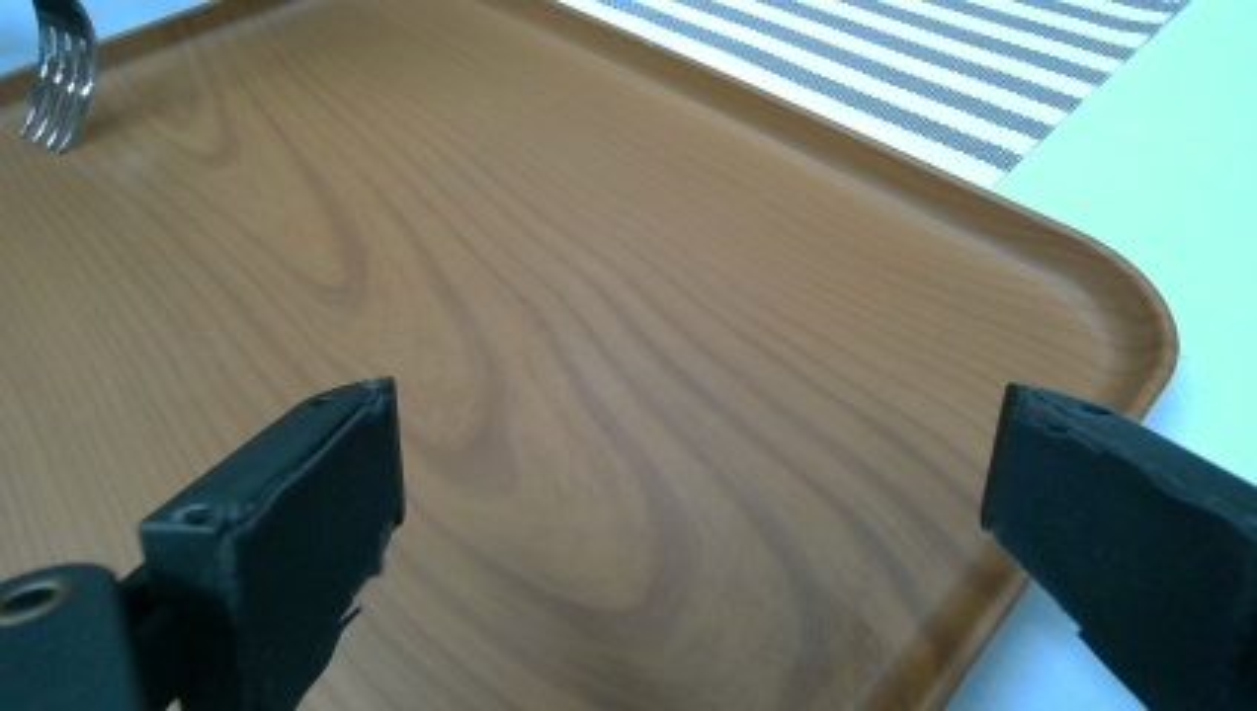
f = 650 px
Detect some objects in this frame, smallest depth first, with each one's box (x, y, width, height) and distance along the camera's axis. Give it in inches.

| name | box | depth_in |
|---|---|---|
| brown wooden tray | [0, 0, 1177, 708] | 6.3 |
| striped cloth placemat | [560, 0, 629, 187] | 9.4 |
| silver metal fork | [21, 0, 77, 154] | 9.9 |

